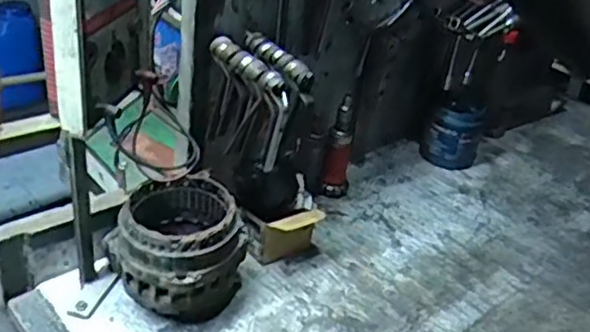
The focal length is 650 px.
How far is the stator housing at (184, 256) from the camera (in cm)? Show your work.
Edges: (186, 175), (186, 322)
True size across the view ≈ 16.4 cm
Apparent size = 322 − 175 = 147 px
Depth = focal length × true size / apparent size = 650 × 16.4 / 147 = 72.5 cm
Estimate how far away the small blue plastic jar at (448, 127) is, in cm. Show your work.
Edges: (468, 94), (445, 169)
True size across the view ≈ 12.8 cm
Apparent size = √((468 − 445)² + (169 − 94)²) = 78 px
Depth = focal length × true size / apparent size = 650 × 12.8 / 78 = 106.7 cm
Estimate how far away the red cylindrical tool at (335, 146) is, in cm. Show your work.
Edges: (346, 94), (337, 199)
True size across the view ≈ 15.0 cm
Apparent size = √((346 − 337)² + (199 − 94)²) = 105 px
Depth = focal length × true size / apparent size = 650 × 15.0 / 105 = 92.9 cm
